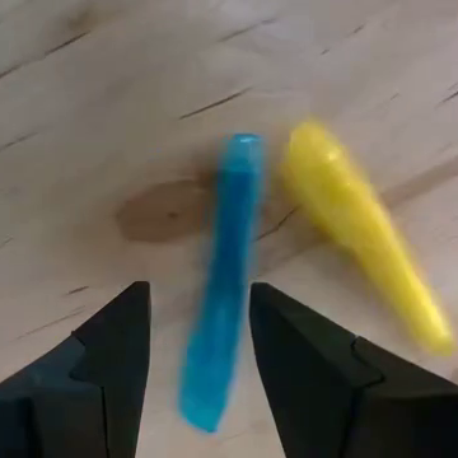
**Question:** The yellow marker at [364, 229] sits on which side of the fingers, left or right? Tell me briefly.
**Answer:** The yellow marker at [364, 229] lies to the gripper's right.

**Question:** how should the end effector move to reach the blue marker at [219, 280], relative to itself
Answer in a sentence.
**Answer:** The end effector reaches the blue marker at [219, 280] with its fingertips after moving 0.004 m right, 0.003 m up and 0.009 m forward.

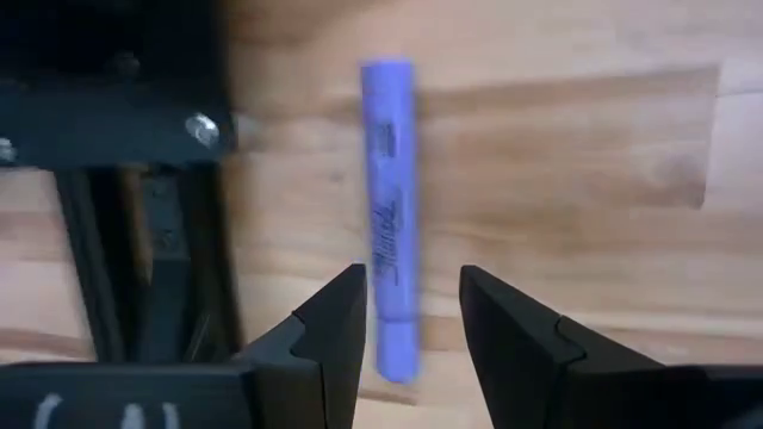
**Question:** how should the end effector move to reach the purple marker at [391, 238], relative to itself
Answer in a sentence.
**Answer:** The end effector reaches the purple marker at [391, 238] with its fingertips after moving 0.008 m left, 0.001 m up and 0.030 m forward.

